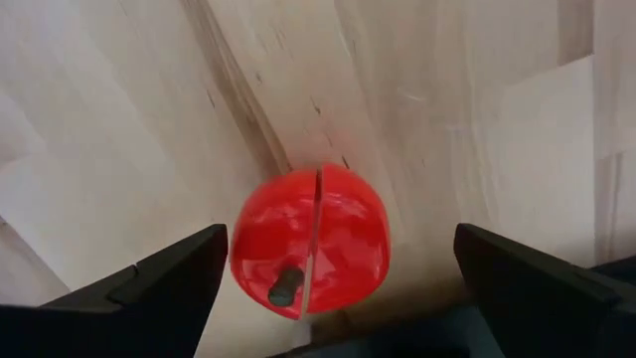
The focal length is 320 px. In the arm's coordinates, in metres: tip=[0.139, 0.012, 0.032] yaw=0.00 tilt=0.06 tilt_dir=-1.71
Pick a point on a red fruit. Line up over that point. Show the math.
Red fruit: at (310, 239)
Where the gripper would land: (346, 236)
Gap right in the picture ≈ -0.012 m
Gap up in the picture ≈ 0.002 m
Picture right, in the arm's axes = (cos(yaw), sin(yaw)) = (cos(0.00), sin(0.00)) = (1.000, 0.000)
Picture up, in the arm's axes = (-sin(yaw), cos(yaw)) = (0.000, 1.000)
Move = gap right × picture right + gap up × picture up = -0.012 × (1.000, 0.000) + 0.002 × (0.000, 1.000) = (-0.012, 0.002) m
Target = tip + move = (0.139, 0.012) + (-0.012, 0.002) = (0.127, 0.014) m
Distance to move = √((-0.012)² + 0.002²) = 0.012 m
Already lined up (within 0.02 m)? 0.012 < 0.02, so yes
